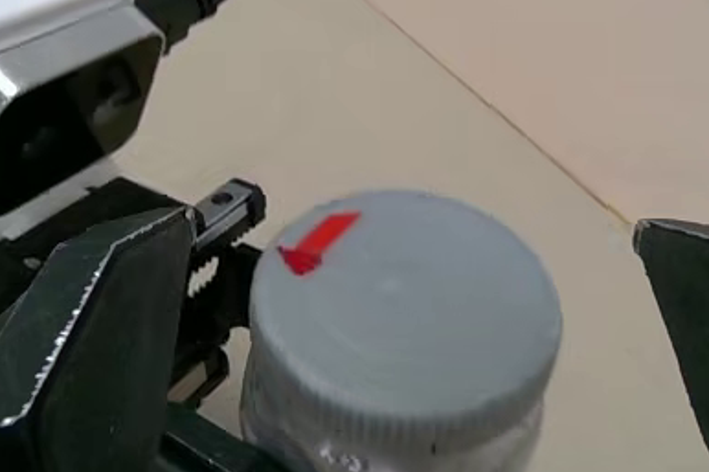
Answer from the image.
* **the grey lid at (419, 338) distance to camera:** 4 inches
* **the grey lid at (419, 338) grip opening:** 2 inches
